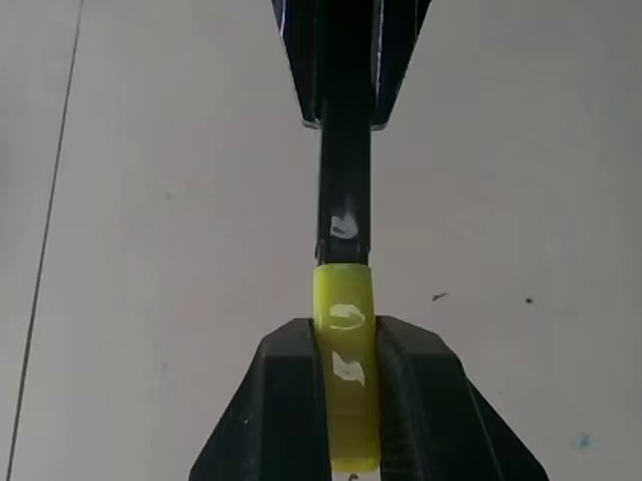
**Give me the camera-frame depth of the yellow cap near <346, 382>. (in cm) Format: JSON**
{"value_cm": 8.8}

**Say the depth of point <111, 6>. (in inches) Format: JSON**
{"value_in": 14.5}

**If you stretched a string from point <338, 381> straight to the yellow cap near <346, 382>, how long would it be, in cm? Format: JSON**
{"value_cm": 0.1}

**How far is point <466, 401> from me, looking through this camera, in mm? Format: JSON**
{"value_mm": 69}

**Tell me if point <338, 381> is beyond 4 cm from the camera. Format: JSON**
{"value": true}

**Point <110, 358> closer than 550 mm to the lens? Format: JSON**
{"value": true}

